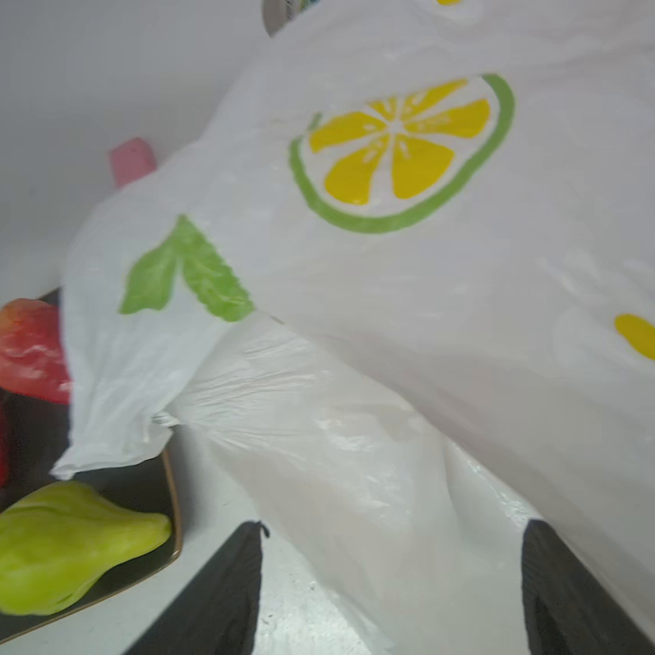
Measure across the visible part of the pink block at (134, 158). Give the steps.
Actual size ≈ 3.8 cm
Opposite edges: (112, 170), (152, 150)
Size in the image = √((152 - 112)² + (170 - 150)²) = 45 px
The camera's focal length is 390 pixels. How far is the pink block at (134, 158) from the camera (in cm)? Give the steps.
Distance from the camera = focal length × actual size / size in the image = 390 × 3.8 / 45 = 32.9 cm
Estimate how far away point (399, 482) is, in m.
0.232
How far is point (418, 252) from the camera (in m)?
0.149
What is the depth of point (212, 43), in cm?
34.0
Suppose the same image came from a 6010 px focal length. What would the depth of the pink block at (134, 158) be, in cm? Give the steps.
Distance from the camera = focal length × actual size / size in the image = 6010 × 3.8 / 45 = 507.5 cm
